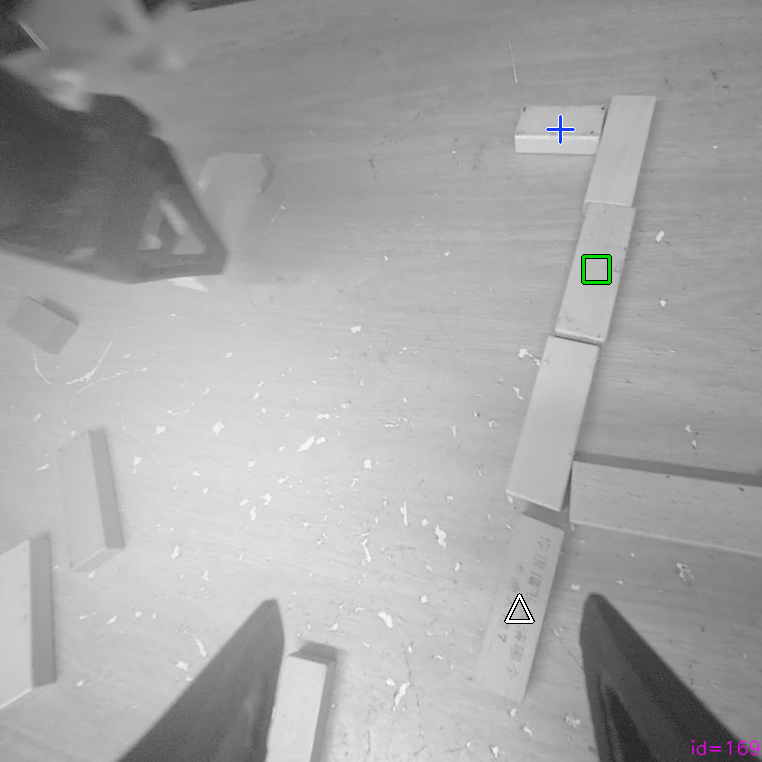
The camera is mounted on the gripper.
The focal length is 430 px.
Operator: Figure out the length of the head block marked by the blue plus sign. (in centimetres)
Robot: 5.9
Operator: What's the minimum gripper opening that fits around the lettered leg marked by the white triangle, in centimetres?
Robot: 2.4
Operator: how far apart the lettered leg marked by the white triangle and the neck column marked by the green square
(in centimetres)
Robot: 18.5
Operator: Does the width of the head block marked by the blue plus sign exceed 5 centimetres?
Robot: no
